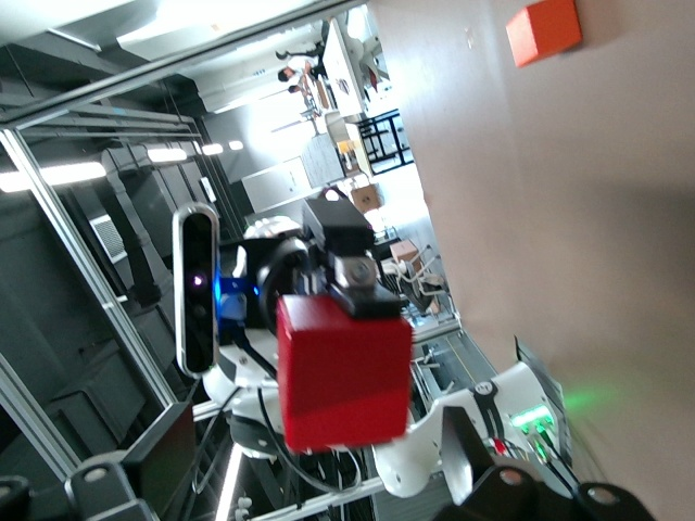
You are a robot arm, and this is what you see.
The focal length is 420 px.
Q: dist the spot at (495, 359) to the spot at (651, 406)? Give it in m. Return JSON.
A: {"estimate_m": 0.705}
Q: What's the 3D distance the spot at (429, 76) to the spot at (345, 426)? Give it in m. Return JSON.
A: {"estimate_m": 0.925}
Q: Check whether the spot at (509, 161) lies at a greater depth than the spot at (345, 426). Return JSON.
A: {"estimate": true}
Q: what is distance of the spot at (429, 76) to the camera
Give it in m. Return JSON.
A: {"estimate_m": 0.928}
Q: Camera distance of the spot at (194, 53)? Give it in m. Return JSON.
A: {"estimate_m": 1.241}
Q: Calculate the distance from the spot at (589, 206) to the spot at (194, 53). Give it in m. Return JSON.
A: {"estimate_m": 1.188}
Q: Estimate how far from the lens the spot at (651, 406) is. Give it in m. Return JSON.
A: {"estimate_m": 0.521}
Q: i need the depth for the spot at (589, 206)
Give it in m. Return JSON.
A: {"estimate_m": 0.506}
